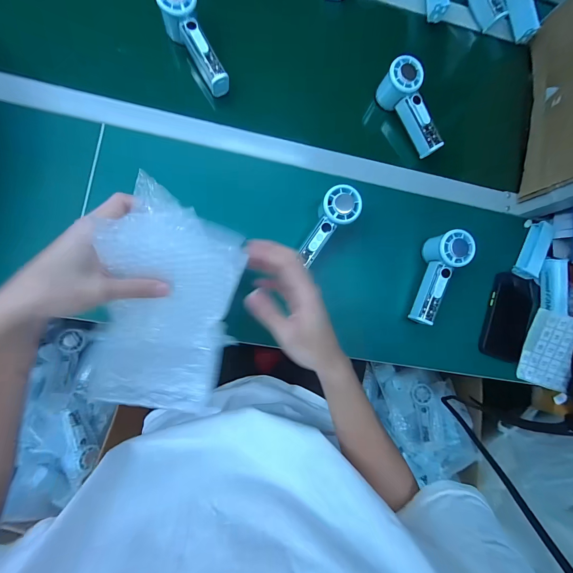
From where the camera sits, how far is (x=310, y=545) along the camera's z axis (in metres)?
0.231

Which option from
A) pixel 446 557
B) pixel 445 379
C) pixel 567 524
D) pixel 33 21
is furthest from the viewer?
pixel 445 379

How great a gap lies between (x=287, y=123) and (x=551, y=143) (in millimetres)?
575

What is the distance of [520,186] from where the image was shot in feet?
1.743

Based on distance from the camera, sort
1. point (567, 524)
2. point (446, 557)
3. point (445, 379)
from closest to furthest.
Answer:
1. point (446, 557)
2. point (567, 524)
3. point (445, 379)

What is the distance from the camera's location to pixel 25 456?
0.646m

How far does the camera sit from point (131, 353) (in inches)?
12.39

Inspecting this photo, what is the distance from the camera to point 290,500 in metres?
0.276

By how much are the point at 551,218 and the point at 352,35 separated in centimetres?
55.3

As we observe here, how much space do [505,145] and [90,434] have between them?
1.123 m

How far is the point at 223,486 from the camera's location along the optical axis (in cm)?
29.8

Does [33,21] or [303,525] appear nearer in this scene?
[303,525]

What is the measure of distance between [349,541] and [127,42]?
853mm

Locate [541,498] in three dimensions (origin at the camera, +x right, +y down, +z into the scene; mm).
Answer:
(582, 484, 664)

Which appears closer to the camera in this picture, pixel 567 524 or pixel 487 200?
pixel 487 200

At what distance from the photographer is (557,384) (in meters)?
0.499

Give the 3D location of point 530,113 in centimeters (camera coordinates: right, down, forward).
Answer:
(46.2, -32.8, 55.0)

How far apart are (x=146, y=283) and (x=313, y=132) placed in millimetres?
686

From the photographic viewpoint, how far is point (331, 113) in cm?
74.4

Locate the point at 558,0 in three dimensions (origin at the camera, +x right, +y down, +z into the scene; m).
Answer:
(0.483, -0.507, 0.516)

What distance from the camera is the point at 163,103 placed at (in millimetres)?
642

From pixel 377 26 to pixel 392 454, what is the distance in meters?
0.782

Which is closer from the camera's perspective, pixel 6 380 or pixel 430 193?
pixel 6 380
